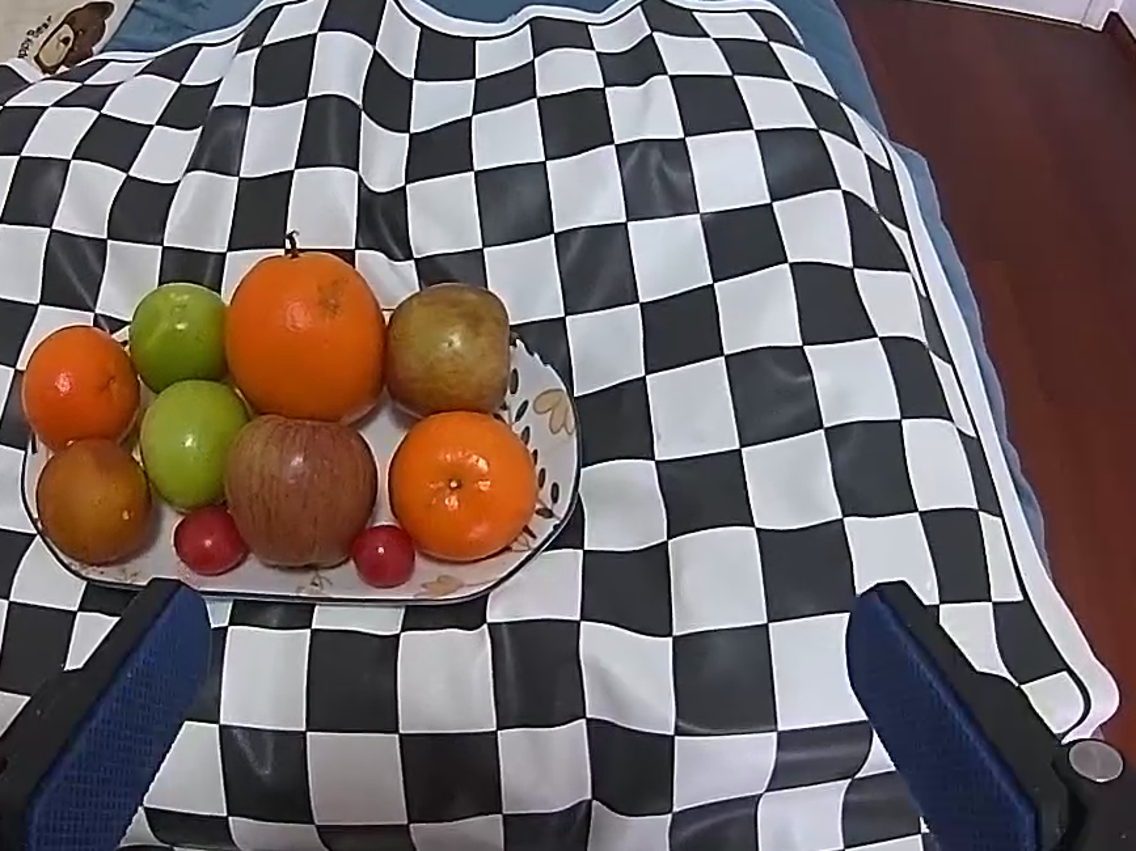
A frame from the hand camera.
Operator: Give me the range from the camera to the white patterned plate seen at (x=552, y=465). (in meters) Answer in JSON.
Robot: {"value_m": 0.359}
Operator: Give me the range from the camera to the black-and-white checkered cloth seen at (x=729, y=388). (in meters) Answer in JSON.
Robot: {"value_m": 0.351}
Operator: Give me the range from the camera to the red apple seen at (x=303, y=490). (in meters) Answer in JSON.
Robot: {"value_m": 0.306}
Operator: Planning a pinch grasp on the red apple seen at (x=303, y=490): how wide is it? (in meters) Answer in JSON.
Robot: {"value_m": 0.062}
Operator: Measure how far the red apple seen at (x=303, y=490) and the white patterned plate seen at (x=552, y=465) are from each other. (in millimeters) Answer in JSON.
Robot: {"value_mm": 112}
